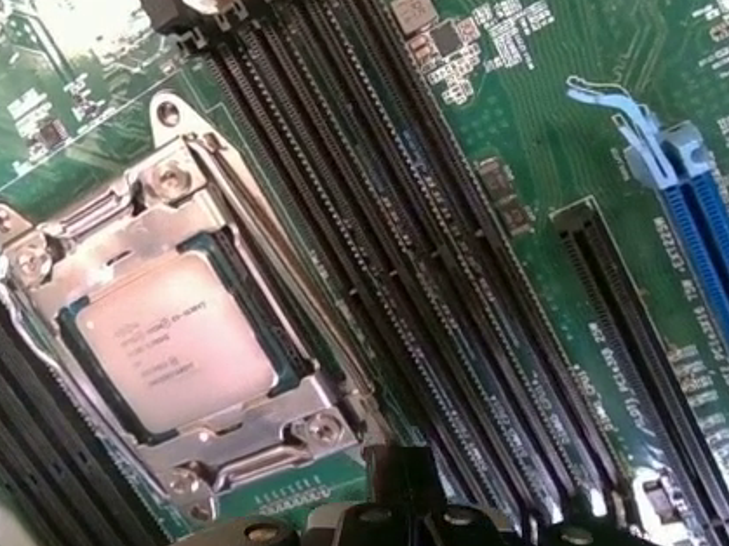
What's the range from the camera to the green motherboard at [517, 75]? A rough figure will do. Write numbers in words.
Five inches.

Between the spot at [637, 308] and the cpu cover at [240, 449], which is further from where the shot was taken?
The cpu cover at [240, 449].

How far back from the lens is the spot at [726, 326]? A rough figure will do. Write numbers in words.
Five inches.

